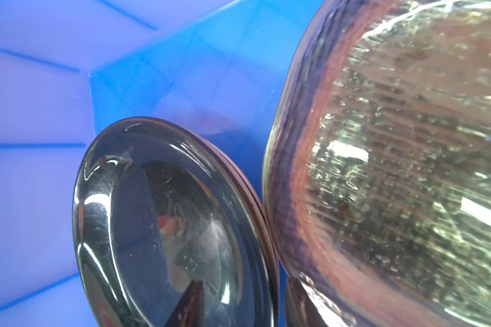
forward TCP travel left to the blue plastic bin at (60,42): 12 cm
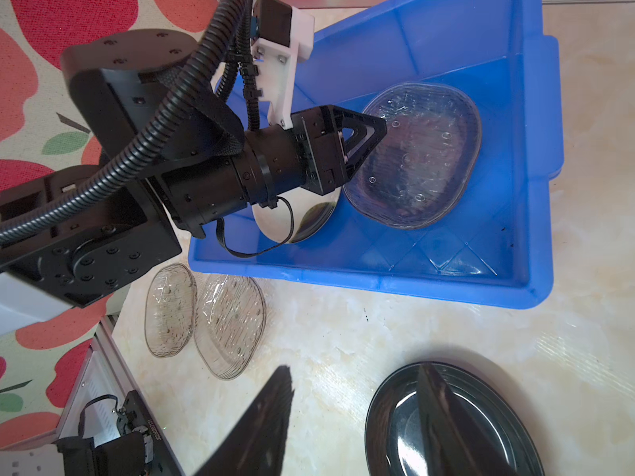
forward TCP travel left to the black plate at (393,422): 9 cm
